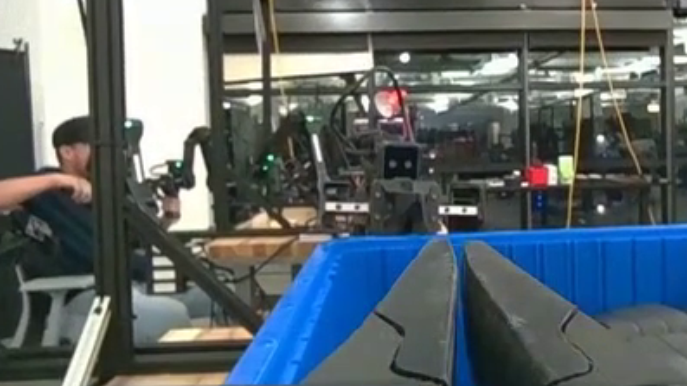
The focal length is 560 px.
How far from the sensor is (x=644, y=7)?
192.92 inches

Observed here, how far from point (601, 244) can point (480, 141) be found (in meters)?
4.827

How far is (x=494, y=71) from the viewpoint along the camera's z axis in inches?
205.54

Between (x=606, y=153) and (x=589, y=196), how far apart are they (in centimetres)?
47.0

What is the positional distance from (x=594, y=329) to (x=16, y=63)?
4.207m

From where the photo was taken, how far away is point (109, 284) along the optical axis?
2.640ft

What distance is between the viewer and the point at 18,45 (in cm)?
370.6

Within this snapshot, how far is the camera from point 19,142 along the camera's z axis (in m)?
3.674

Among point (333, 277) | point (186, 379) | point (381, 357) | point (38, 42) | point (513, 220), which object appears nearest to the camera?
point (381, 357)

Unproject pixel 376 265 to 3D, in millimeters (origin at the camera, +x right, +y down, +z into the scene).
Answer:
(35, 72, 568)

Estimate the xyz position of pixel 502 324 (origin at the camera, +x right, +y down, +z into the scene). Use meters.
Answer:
(0.022, 0.018, 0.076)

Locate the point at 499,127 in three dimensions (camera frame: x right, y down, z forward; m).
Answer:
(1.486, -0.626, 5.196)

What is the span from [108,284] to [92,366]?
10.6 centimetres

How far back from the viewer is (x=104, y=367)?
2.624 ft

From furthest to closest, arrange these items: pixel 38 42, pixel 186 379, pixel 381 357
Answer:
pixel 38 42 > pixel 186 379 > pixel 381 357

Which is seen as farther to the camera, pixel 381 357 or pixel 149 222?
pixel 149 222

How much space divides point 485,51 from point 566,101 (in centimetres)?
91.0

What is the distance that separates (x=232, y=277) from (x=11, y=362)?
111.5 centimetres

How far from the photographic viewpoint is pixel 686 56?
488.3 centimetres

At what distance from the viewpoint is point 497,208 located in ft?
16.436

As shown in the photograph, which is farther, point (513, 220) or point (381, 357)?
point (513, 220)

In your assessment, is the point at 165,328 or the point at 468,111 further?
the point at 468,111

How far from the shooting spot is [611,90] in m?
5.001
